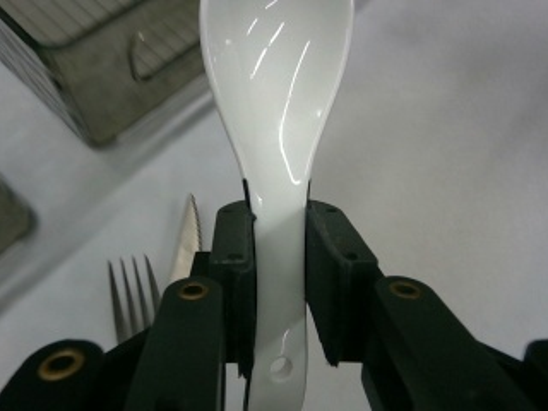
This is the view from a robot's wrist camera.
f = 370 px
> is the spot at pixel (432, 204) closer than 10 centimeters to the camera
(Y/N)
N
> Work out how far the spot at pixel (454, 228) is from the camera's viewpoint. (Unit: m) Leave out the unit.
0.226
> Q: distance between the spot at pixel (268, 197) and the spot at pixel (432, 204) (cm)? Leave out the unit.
17.1
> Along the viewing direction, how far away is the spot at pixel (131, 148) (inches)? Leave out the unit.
8.0
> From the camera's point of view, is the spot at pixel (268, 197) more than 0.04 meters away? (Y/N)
Y
